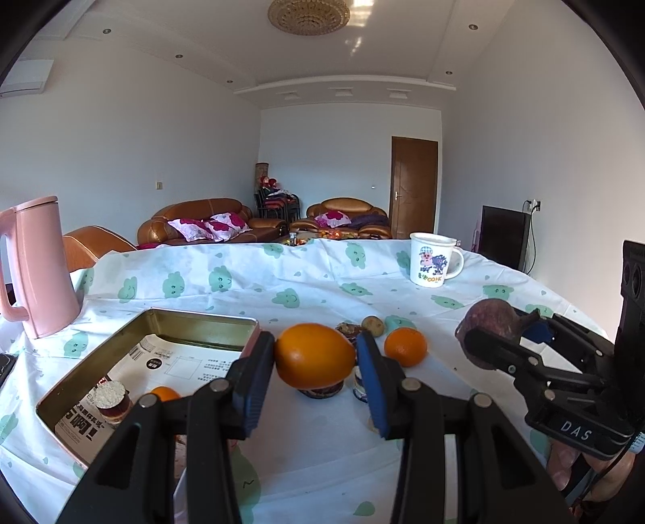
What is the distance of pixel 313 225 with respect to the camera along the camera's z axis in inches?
142.07

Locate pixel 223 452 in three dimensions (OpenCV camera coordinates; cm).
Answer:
(-2.5, 4.7, 5.0)

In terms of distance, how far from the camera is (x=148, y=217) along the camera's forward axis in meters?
2.335

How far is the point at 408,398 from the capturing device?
70mm

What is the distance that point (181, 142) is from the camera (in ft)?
8.459

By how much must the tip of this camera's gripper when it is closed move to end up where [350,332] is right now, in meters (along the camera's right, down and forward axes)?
(0.039, 0.028, 0.139)

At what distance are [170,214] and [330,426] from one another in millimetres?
2915

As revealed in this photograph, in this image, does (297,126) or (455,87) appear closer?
(455,87)

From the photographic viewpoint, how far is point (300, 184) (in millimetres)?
4499

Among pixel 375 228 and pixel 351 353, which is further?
pixel 375 228

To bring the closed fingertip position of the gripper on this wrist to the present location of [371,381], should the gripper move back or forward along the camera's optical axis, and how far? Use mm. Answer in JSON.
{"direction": "back", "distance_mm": 43}

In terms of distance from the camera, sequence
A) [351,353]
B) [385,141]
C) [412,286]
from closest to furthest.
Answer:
[351,353] → [412,286] → [385,141]

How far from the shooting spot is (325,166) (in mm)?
4290

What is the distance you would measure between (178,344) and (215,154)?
3885mm

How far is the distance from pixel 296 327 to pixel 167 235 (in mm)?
2627

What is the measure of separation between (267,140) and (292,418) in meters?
5.193

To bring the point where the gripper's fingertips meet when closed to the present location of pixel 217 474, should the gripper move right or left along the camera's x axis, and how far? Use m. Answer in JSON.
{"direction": "left", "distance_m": 0.023}

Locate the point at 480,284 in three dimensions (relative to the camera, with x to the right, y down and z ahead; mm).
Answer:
(331, 17, 416)

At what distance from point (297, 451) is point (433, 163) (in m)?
4.844

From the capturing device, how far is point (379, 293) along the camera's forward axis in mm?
425

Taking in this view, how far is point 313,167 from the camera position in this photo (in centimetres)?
434.8

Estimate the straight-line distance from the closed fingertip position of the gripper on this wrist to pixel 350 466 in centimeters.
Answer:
10.1

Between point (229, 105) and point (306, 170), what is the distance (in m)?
1.938

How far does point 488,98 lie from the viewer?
5.610ft

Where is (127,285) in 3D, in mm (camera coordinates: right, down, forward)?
(-353, 18, 366)

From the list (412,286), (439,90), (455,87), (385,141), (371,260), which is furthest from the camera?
(385,141)
